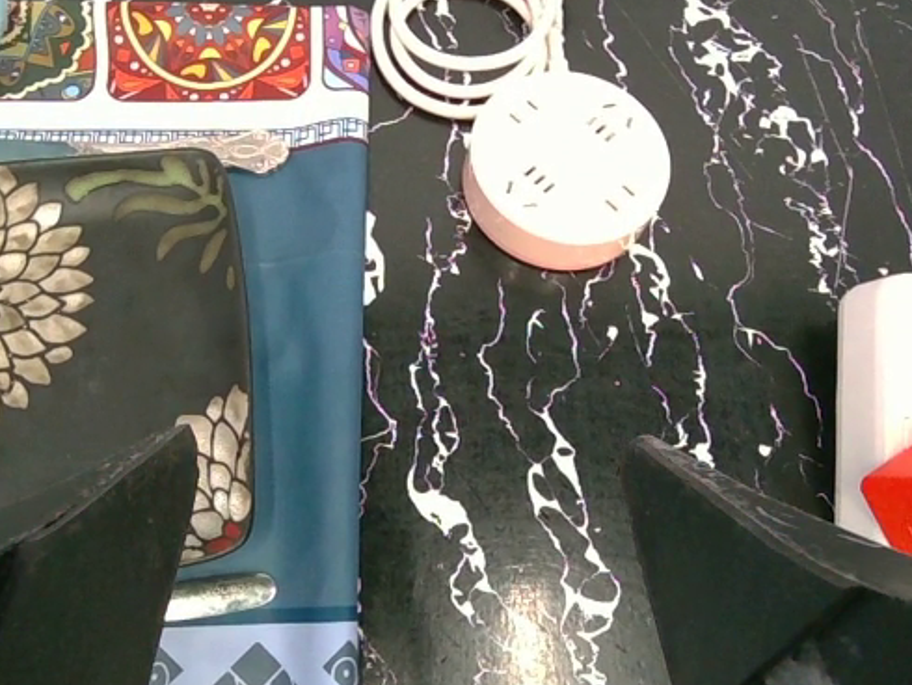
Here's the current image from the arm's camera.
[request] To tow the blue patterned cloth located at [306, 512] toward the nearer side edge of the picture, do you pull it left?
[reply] yes
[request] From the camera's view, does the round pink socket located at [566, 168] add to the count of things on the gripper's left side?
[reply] no
